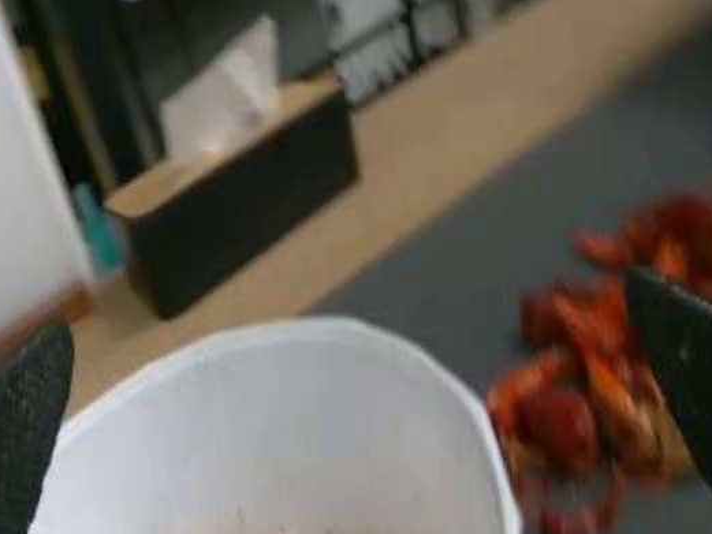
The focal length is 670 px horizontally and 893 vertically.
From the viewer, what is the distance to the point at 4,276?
2.027 feet

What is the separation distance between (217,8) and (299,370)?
240.3cm

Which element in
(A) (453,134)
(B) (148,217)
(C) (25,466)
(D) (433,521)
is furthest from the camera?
(A) (453,134)

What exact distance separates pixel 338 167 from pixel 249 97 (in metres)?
0.100

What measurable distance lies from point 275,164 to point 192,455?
0.289 m

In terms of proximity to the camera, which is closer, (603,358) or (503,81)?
(603,358)

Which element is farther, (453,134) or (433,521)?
(453,134)

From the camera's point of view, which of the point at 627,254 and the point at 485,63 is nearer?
the point at 627,254

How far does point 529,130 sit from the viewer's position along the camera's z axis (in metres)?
0.665

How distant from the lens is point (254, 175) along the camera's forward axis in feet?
1.894

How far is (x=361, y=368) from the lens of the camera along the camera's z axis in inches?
12.40

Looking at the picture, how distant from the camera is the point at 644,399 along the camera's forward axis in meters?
0.348

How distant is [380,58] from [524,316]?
8.749ft

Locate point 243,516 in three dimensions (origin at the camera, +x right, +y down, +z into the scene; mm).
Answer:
(-59, 97, 344)

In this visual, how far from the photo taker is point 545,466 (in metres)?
0.361

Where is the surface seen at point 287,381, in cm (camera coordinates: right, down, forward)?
(-3.5, 4.3, 33.1)

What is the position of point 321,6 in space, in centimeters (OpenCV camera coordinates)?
(-14.8, -81.6, 278.7)

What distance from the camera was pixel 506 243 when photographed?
0.529m

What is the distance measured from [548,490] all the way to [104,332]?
0.399 meters

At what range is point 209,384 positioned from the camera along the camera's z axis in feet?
1.103

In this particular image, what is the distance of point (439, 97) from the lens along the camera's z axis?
0.786 metres

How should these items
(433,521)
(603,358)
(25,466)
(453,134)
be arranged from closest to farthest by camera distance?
(25,466) < (433,521) < (603,358) < (453,134)

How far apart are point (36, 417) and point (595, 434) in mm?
316
